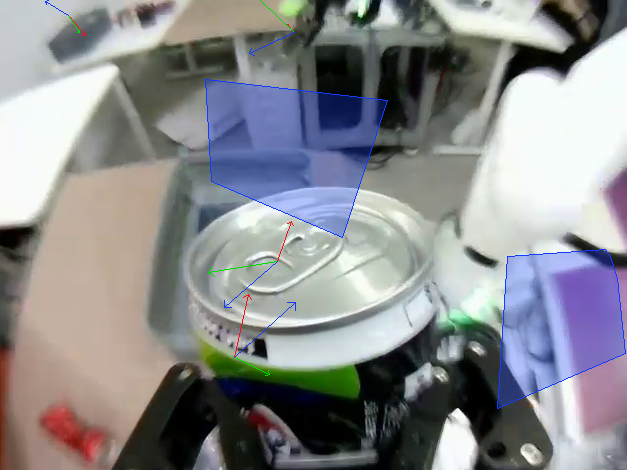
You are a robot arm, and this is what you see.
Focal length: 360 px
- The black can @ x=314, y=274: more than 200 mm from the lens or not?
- nope
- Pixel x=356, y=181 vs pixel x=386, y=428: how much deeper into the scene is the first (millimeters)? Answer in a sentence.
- The depth offset of pixel x=356, y=181 relative to pixel x=386, y=428 is 1602 mm.
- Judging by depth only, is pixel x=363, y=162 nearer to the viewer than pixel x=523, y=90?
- nope
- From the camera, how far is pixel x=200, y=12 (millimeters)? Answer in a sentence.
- The distance between the camera and pixel x=200, y=12 comes out to 1275 mm.
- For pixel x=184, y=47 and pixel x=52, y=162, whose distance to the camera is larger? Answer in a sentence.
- Measured from the camera, the farther of pixel x=184, y=47 and pixel x=52, y=162 is pixel x=184, y=47.
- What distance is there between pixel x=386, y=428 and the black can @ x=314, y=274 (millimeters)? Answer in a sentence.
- A string stretched from pixel x=386, y=428 to the black can @ x=314, y=274 would measure 49 mm.
